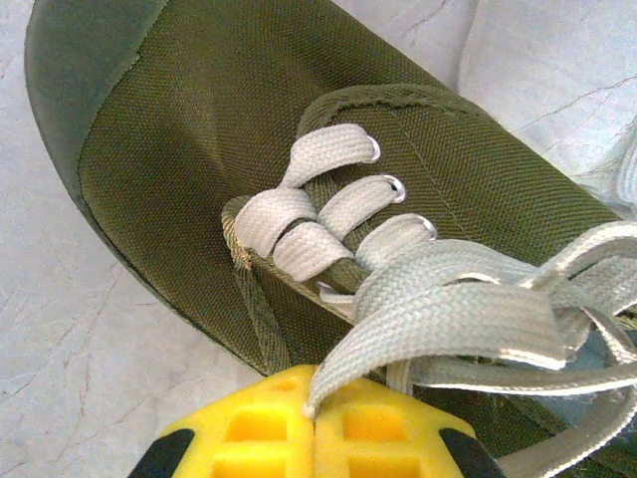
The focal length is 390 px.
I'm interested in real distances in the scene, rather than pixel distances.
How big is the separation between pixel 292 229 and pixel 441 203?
3.6 cm

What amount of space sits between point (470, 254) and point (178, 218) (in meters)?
0.08

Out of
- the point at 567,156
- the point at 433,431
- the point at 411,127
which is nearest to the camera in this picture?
the point at 433,431

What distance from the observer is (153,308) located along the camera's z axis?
0.14 metres

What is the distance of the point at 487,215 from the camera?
0.09m

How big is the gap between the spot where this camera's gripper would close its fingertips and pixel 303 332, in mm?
19

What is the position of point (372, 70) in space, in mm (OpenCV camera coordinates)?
(16, -45, 103)

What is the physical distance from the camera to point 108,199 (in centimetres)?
11.2

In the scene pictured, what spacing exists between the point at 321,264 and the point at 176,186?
5.8 centimetres

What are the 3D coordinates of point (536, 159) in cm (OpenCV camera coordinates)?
(5.5, -2.0, 9.5)

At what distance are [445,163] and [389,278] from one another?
0.131ft

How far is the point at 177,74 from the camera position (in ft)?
0.36

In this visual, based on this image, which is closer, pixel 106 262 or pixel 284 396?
pixel 284 396

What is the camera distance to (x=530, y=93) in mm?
143

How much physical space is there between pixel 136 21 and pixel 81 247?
3.25 inches

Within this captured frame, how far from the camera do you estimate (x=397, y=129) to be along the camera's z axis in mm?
96

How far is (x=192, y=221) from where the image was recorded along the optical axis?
0.377 feet

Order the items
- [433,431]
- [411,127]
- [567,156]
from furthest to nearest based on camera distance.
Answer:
[567,156] → [411,127] → [433,431]

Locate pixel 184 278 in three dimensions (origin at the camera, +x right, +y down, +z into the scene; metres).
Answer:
(-0.036, 0.011, 0.111)

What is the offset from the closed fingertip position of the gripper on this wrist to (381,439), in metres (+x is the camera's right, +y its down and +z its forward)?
(0.012, 0.001, -0.023)

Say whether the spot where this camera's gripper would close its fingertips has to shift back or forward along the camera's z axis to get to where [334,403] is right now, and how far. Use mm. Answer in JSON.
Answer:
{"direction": "back", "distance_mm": 21}

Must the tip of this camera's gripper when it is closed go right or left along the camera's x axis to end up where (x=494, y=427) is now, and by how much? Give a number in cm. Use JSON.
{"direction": "right", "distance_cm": 4.7}

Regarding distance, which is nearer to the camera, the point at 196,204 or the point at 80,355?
the point at 196,204

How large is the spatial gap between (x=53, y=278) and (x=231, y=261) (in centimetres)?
7.9

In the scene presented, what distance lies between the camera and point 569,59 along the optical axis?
143mm

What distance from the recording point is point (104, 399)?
142mm

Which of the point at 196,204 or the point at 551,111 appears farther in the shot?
the point at 551,111
